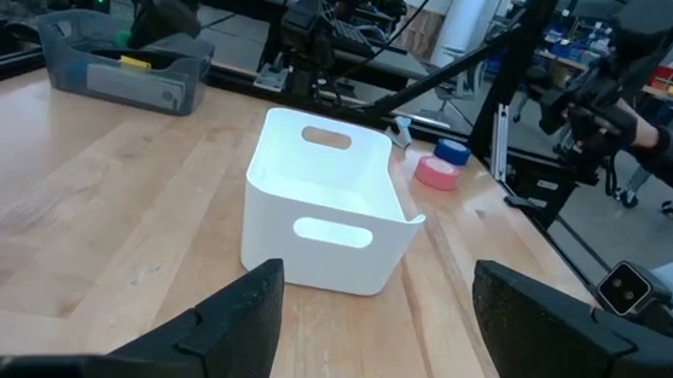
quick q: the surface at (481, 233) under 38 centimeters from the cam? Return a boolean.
False
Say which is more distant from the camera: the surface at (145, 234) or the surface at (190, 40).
The surface at (190, 40).
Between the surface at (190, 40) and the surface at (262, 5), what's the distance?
44.3 centimeters.
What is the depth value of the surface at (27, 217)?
30.4 centimeters.
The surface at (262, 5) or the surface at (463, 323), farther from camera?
The surface at (262, 5).
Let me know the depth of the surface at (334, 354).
26.7 centimeters.
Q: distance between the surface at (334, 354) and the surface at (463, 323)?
12.7 centimeters.
